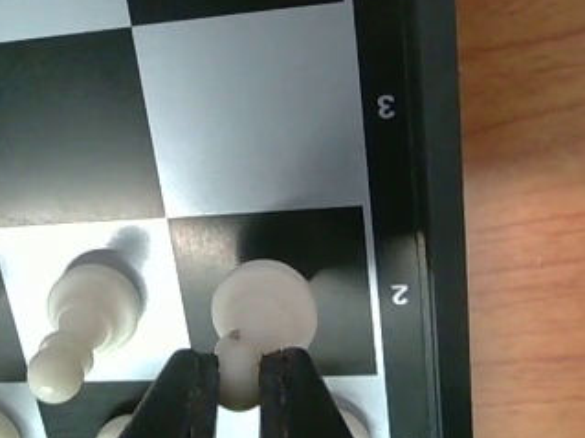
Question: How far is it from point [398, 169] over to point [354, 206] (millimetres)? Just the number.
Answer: 9

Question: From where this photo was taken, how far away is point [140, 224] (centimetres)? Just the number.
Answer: 11.7

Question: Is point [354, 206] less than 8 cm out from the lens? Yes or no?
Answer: No

